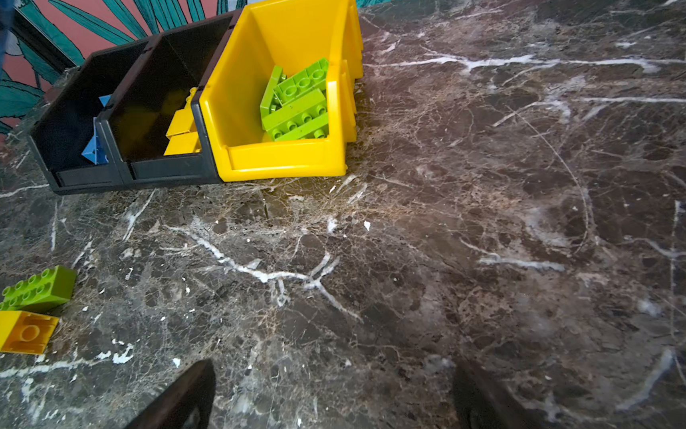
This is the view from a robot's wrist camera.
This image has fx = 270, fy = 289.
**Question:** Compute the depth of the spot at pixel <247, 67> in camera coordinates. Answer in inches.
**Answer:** Maybe 10.8in.

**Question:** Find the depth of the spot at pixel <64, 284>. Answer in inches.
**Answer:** Around 10.3in.

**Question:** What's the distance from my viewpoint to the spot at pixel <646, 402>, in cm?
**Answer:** Its depth is about 13.8cm.

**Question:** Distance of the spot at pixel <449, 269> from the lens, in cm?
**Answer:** The spot at pixel <449, 269> sits about 19.0cm away.

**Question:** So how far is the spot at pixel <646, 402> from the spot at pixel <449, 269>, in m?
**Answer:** Best guess: 0.106m.

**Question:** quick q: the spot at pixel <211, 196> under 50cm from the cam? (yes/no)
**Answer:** Yes.

